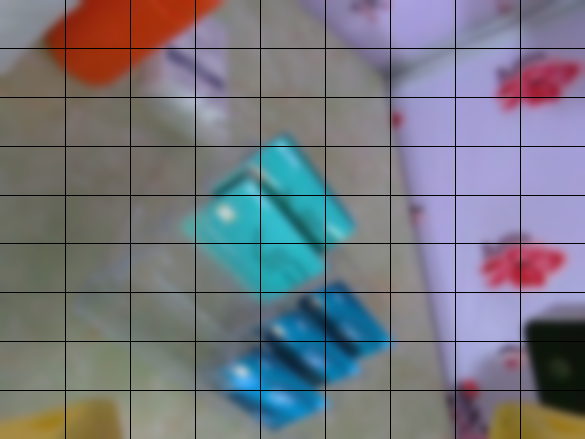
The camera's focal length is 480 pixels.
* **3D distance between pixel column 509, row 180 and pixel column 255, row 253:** 22.2 inches
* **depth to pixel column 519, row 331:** 27.2 inches
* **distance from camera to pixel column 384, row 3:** 26.6 inches
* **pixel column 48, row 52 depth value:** 11.8 inches
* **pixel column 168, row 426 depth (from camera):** 11.6 inches
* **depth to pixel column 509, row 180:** 28.7 inches
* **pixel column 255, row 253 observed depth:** 11.8 inches
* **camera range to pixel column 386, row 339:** 14.1 inches
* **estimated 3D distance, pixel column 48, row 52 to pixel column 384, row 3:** 20.0 inches
